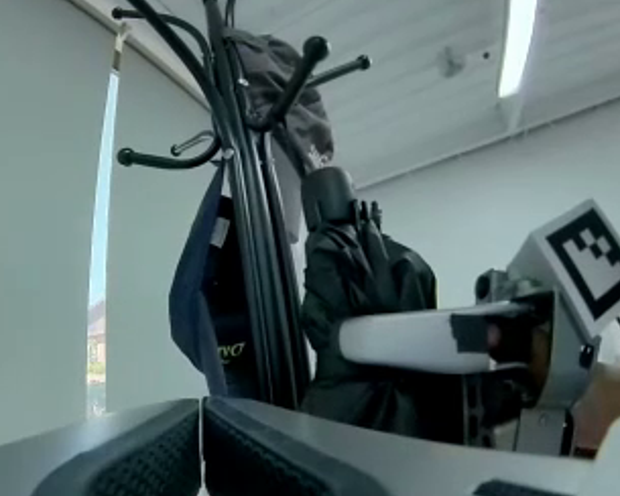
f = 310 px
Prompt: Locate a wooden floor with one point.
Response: This photo doesn't show any wooden floor.

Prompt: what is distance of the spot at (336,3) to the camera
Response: 62.6 inches

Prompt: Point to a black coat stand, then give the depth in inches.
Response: (255,255), 10.5 inches

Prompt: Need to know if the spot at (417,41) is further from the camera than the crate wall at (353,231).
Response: I can't see the crate wall here.

